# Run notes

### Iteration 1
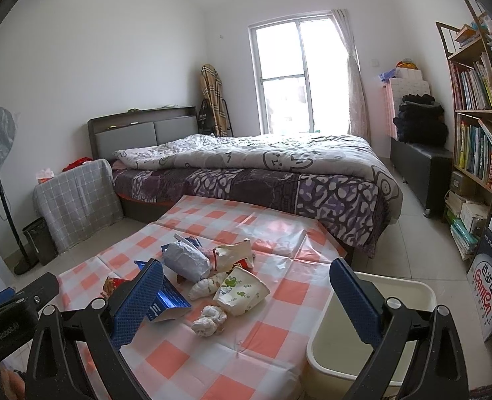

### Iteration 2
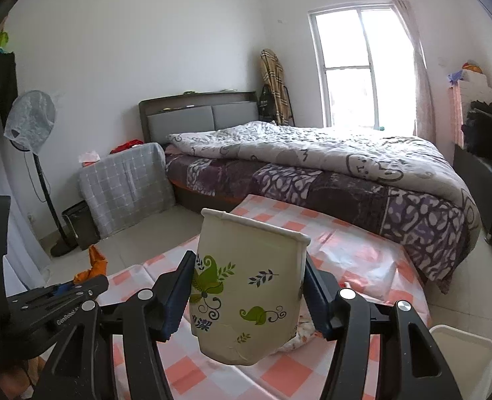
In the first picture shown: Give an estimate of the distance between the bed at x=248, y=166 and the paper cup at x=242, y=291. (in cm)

61.7

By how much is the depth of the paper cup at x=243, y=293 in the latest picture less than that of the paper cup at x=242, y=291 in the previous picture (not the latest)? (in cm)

24.2

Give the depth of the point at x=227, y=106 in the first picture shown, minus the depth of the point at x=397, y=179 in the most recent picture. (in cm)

243.2

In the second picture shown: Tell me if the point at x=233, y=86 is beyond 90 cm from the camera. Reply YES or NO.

YES

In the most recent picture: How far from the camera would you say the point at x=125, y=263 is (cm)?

93.7

